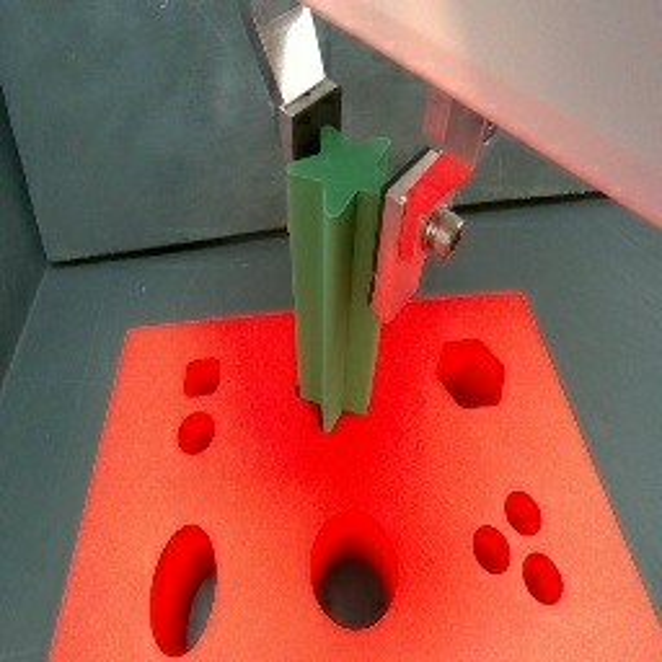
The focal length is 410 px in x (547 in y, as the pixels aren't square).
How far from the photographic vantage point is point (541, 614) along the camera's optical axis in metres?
0.152

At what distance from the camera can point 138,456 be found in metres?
0.190

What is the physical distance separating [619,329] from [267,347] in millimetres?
245

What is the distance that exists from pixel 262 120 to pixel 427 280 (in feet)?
0.534

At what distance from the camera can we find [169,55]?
312mm

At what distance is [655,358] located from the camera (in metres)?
0.268

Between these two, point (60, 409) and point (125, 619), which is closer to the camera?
point (125, 619)

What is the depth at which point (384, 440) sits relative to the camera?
18.7 centimetres

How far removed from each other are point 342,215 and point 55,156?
301 mm

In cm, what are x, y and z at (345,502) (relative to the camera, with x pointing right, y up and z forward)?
(1.0, -5.5, 17.6)

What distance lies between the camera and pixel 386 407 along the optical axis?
0.196m

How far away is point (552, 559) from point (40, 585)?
247 millimetres

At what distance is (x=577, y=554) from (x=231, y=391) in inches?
6.33

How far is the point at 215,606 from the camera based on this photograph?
0.516ft

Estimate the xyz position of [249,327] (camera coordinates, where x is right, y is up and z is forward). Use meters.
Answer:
(-0.041, 0.003, 0.228)

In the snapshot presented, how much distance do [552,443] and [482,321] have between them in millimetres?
61

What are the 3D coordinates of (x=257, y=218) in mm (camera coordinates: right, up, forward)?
(-55, 72, 336)

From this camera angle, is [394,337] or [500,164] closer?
[394,337]

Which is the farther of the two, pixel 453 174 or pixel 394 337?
pixel 394 337

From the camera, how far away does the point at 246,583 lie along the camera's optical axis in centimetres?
16.1

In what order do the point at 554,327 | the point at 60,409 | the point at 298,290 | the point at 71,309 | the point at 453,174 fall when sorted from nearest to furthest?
the point at 453,174 → the point at 298,290 → the point at 60,409 → the point at 554,327 → the point at 71,309

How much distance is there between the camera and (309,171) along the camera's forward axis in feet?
0.415

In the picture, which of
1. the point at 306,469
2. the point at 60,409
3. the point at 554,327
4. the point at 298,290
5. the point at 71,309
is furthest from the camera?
the point at 71,309
